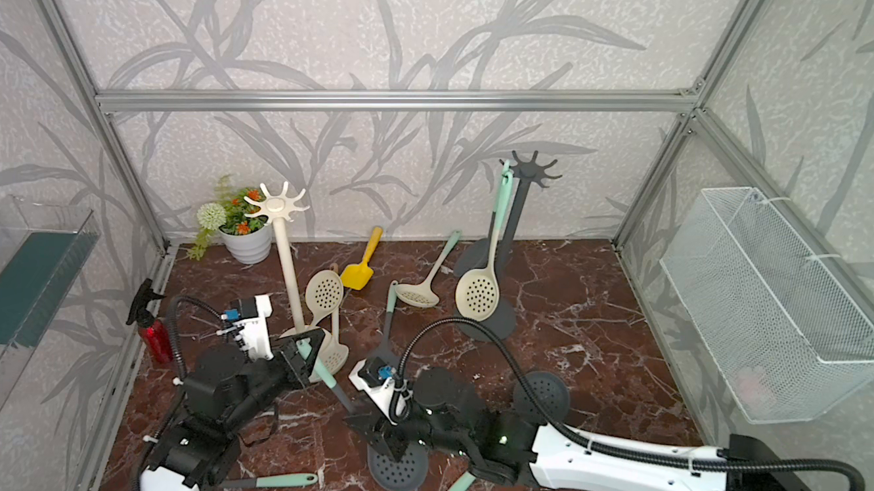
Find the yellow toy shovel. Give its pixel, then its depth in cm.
(354, 276), 114.9 cm
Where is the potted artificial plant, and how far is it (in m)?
(244, 238), 1.091 m
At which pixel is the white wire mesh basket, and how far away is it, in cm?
(800, 352), 61.8 cm
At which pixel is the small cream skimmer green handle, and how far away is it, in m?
(422, 294), 1.114 m
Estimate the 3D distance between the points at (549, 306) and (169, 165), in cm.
92.4
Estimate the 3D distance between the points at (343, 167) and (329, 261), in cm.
22.8
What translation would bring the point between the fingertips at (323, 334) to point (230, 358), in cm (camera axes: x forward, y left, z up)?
-17.1, 9.2, -1.0
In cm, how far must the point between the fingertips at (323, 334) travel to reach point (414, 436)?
20.5
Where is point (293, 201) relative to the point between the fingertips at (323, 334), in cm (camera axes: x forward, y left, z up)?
-1.2, 4.4, 20.1
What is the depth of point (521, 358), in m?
1.017
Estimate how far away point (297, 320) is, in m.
0.922
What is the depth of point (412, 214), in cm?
121.4
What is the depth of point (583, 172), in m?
1.124
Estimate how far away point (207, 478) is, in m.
0.545
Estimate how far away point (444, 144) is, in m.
1.067
